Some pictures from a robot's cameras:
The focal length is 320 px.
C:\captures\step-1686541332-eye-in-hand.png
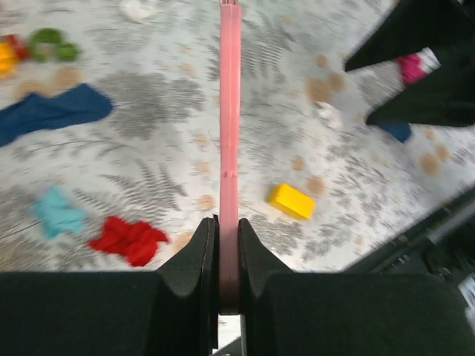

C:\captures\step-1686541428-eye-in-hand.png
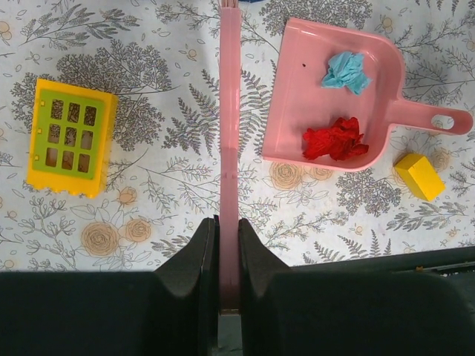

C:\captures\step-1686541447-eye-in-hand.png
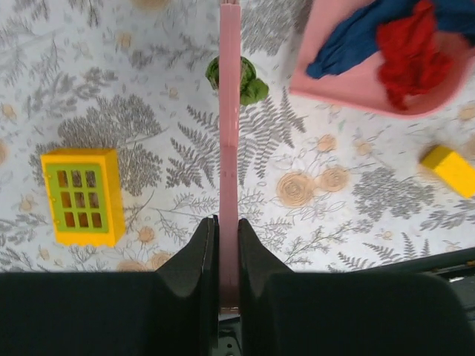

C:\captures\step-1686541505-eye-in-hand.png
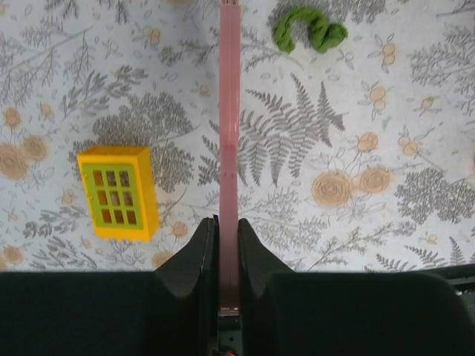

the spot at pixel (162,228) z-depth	37.1 centimeters
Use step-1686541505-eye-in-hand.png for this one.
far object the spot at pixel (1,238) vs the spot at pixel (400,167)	the spot at pixel (1,238)
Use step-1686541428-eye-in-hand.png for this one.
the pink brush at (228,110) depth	12.3 centimeters
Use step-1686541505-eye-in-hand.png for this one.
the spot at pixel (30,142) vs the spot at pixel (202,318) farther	the spot at pixel (30,142)
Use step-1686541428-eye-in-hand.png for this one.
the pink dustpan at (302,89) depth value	34.3 centimeters
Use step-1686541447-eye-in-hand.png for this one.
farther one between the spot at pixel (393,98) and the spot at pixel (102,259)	the spot at pixel (102,259)
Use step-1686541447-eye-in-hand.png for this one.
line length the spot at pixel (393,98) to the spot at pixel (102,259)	34.9 centimeters
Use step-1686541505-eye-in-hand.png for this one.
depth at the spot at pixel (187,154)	33.1 centimeters
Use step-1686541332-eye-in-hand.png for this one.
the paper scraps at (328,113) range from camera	45.6 centimeters
